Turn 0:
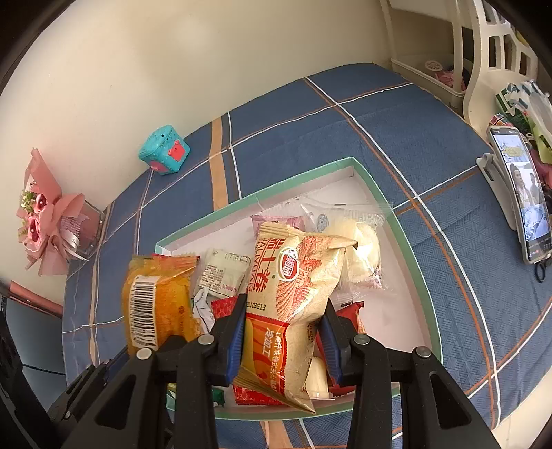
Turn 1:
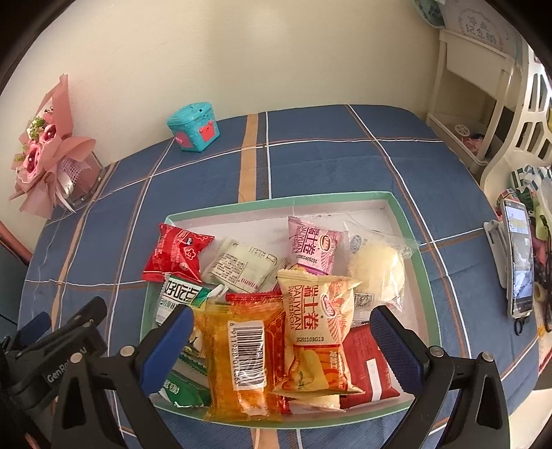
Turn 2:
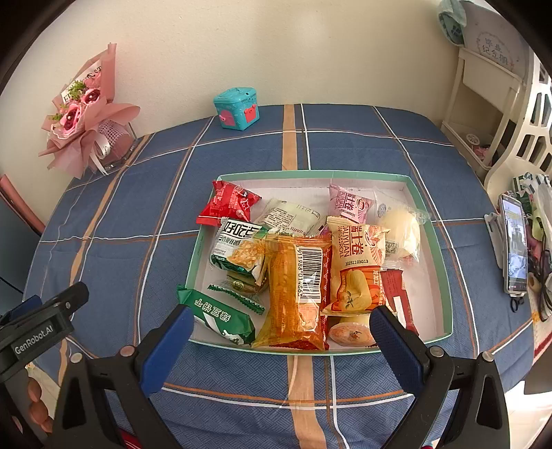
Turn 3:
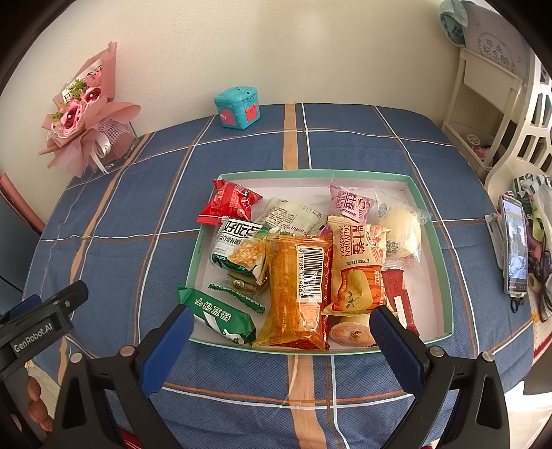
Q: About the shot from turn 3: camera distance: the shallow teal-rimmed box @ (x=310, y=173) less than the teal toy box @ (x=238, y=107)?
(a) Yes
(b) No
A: (a) Yes
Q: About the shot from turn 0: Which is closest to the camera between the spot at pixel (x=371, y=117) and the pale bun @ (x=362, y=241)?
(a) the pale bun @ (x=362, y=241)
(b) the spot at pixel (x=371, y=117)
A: (a) the pale bun @ (x=362, y=241)
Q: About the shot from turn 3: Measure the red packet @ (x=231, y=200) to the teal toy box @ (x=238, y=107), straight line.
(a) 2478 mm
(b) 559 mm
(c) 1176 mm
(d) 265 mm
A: (d) 265 mm
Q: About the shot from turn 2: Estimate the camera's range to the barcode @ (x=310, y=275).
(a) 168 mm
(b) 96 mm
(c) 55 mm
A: (a) 168 mm
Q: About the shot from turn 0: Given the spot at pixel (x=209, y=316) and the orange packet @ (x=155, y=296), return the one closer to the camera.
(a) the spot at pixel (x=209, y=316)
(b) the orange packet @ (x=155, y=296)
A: (b) the orange packet @ (x=155, y=296)
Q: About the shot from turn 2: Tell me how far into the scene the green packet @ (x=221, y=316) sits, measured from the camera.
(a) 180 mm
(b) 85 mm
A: (a) 180 mm
